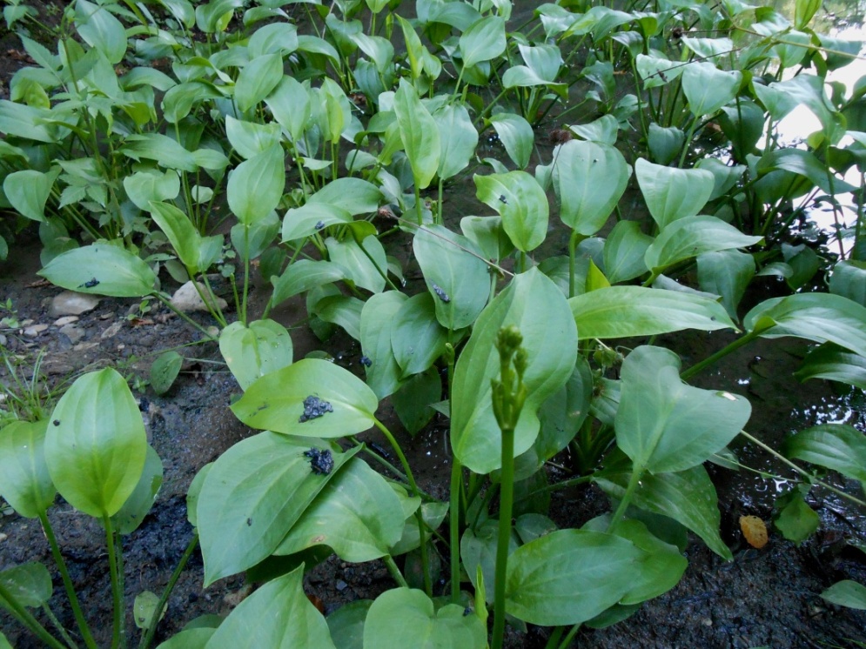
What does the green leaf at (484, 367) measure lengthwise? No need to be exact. I'd put the green leaf at (484, 367) at 0.15 m.
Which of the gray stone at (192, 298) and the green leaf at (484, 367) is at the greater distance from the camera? Farther: the gray stone
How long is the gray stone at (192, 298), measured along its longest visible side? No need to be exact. 0.08 m or so.
